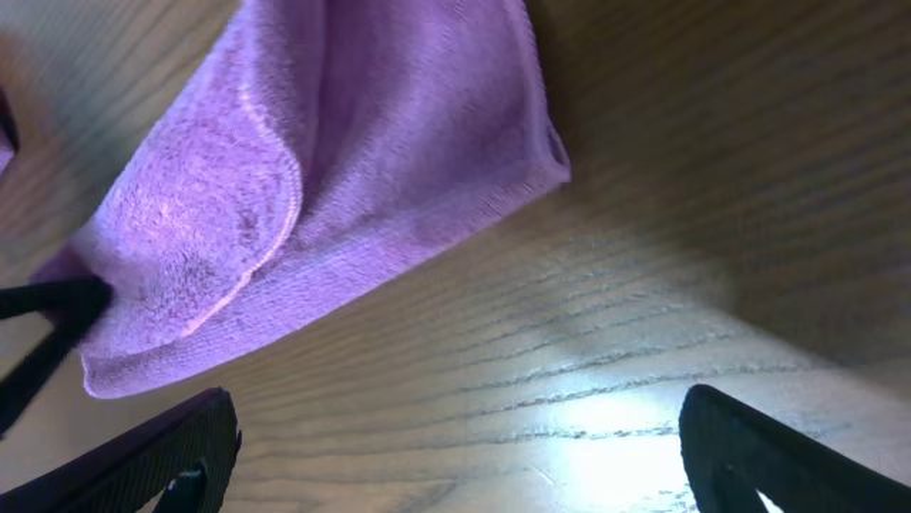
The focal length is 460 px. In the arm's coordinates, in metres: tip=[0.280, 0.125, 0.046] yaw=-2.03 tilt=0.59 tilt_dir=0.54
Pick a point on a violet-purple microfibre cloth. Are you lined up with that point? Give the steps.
Violet-purple microfibre cloth: at (352, 141)
Going straight down, the gripper lands at: (543, 347)
Gap right in the image ≈ -0.065 m
Gap up in the image ≈ 0.065 m
Image right, in the arm's axes = (cos(yaw), sin(yaw)) = (cos(-2.03), sin(-2.03)) = (-0.443, -0.896)
Image up, in the arm's axes = (-sin(yaw), cos(yaw)) = (0.896, -0.443)
Move = gap right × image right + gap up × image up = -0.065 × (-0.443, -0.896) + 0.065 × (0.896, -0.443) = (0.087, 0.029) m
New position = tip + move = (0.280, 0.125) + (0.087, 0.029) = (0.367, 0.154) m
Length of the move = √(0.087² + 0.029²) = 0.092 m
Lined up (within 0.02 m)? 0.092 ≥ 0.02, so no
